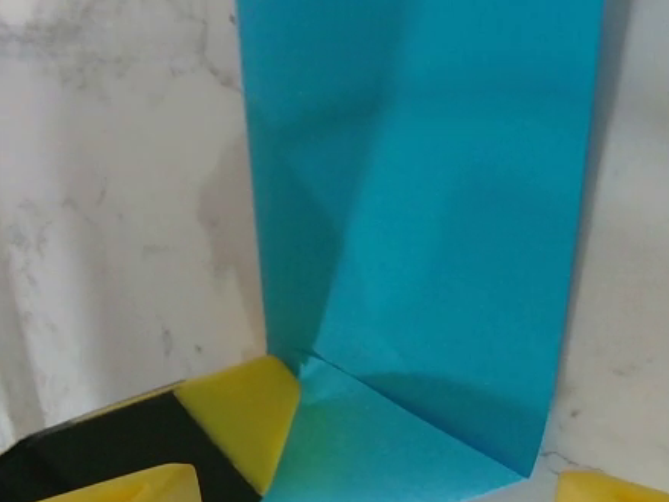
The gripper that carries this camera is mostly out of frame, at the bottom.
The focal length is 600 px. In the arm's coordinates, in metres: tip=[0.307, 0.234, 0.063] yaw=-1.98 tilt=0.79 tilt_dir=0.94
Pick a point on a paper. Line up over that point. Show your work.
Paper: pixel (421, 109)
Spot straight below the gripper: (542, 394)
Offset right in the picture: about -0.030 m
Offset up in the picture: about 0.058 m
Picture right, in the arm's axes = (cos(yaw), sin(yaw)) = (cos(-1.98), sin(-1.98)) = (-0.398, -0.917)
Picture up, in the arm's axes = (-sin(yaw), cos(yaw)) = (0.917, -0.398)
Move = offset right * picture right + offset up * picture up = -0.030 * (-0.398, -0.917) + 0.058 * (0.917, -0.398) = (0.065, 0.004) m
Goal = tip + move = (0.307, 0.234) + (0.065, 0.004) = (0.372, 0.238) m
Length of the move = sqrt(0.065^2 + 0.004^2) = 0.065 m
Lined up before the move (within 0.02 m)? 0.065 >= 0.02, so no
